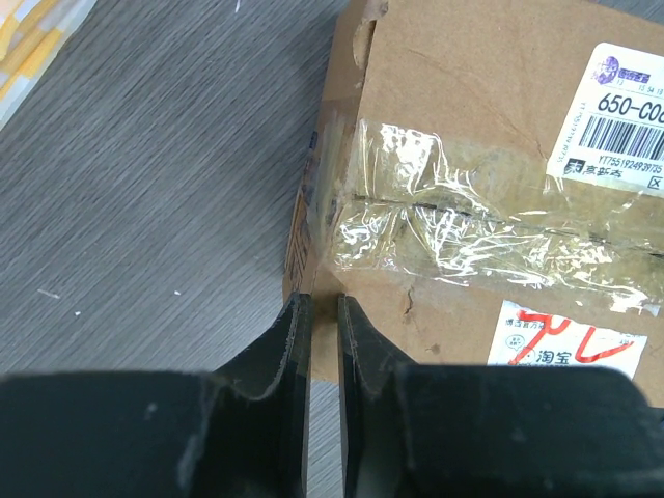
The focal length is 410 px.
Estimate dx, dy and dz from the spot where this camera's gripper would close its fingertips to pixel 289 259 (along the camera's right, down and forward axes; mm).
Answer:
(-20, -14, 70)

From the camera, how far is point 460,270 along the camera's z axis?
0.496 feet

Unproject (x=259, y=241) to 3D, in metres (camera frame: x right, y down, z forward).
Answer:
(-0.041, -0.006, 0.228)

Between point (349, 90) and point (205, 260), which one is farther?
point (205, 260)

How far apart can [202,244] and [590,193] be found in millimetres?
184

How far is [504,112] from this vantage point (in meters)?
0.132

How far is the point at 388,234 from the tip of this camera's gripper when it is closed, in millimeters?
34

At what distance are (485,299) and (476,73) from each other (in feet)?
0.268

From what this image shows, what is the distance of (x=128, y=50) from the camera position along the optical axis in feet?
0.616

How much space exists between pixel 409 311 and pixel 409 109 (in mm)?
73

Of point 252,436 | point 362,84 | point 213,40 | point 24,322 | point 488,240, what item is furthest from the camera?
point 24,322

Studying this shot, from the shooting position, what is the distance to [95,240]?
21.4cm

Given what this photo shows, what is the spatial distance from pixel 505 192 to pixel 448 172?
0.076 ft

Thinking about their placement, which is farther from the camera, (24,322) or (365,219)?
(24,322)

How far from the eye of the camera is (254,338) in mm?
249

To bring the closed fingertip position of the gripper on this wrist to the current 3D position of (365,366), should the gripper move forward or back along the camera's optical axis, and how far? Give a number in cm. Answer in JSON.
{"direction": "back", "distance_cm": 7.0}

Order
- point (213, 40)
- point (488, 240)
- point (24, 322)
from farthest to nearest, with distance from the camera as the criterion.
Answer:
point (24, 322), point (213, 40), point (488, 240)

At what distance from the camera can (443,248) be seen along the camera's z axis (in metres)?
0.147

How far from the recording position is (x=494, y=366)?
0.112ft

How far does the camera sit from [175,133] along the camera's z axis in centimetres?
20.3

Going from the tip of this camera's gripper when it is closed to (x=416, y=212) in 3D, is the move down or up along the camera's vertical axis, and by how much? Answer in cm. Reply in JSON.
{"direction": "up", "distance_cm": 3.2}

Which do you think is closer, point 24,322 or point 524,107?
point 524,107

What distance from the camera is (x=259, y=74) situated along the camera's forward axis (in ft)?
0.655

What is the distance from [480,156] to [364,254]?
5.1 centimetres

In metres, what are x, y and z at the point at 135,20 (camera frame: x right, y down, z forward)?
(-0.090, -0.106, 0.184)

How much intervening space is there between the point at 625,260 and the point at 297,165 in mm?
155

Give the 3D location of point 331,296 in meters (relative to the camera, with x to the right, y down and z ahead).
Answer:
(-0.001, 0.016, 0.145)
